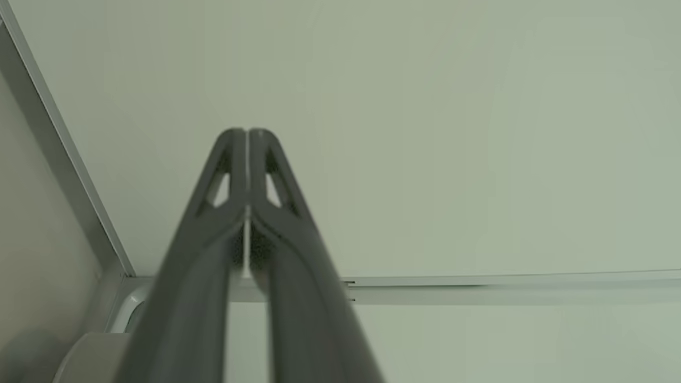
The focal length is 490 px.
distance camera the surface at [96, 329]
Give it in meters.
I'd estimate 0.880 m.
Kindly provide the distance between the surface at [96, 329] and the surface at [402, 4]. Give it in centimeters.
The distance is about 77.5 cm.
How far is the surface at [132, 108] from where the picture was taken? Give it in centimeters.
Somewhere near 65.0 cm.
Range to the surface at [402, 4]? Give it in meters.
Close to 0.570 m.
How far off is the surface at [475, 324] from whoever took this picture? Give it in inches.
Estimated at 38.6 in.
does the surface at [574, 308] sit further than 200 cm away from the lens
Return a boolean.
False
